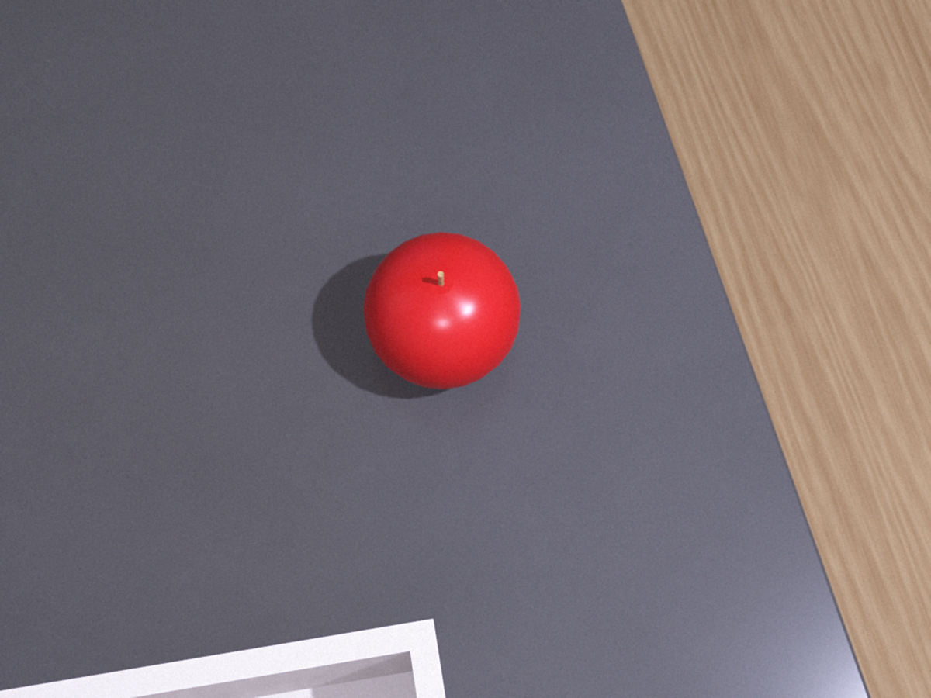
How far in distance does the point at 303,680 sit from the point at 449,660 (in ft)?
0.227

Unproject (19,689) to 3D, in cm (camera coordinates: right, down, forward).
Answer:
(-16.5, 12.6, 48.3)

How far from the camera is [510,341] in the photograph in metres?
0.568

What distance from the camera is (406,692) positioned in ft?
1.815

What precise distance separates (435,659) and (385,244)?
0.217 m

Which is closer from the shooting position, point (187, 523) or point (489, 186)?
point (187, 523)

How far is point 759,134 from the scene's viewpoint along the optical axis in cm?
143.6

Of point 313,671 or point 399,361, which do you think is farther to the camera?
point 399,361

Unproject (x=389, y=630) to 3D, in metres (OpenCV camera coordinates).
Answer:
(-0.028, 0.105, 0.491)

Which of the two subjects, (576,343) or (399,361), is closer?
(399,361)

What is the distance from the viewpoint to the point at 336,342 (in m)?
0.609

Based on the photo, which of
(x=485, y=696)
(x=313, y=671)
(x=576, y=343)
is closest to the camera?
(x=313, y=671)

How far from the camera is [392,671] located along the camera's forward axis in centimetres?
54.4

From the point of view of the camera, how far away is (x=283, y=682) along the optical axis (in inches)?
20.41

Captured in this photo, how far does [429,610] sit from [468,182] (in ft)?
0.678

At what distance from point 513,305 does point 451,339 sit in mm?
35

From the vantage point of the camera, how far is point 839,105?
4.750ft

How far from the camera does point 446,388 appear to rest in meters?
0.580

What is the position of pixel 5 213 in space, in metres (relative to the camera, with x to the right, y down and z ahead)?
(-0.221, -0.065, 0.630)

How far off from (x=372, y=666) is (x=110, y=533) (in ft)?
0.466

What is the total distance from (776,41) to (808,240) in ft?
0.805

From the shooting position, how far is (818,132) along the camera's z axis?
1437 millimetres

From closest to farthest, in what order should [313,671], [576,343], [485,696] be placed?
[313,671] < [485,696] < [576,343]
